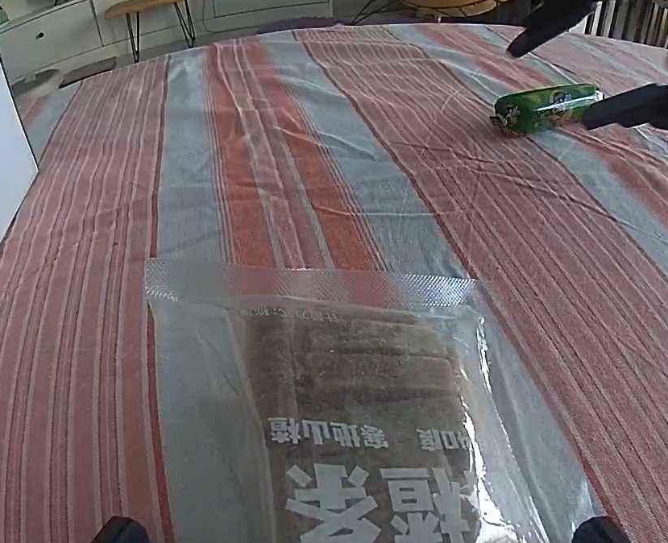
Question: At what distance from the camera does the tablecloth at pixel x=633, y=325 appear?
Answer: 15.0cm

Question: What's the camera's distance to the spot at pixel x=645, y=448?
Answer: 11.5cm

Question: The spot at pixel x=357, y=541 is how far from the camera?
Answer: 7.7cm

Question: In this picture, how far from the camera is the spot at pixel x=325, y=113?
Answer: 27.1cm

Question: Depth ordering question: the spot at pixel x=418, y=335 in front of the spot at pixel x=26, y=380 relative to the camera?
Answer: Yes

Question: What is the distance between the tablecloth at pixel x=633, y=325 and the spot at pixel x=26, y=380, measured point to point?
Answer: 20.9cm

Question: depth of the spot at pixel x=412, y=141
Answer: 24.4cm

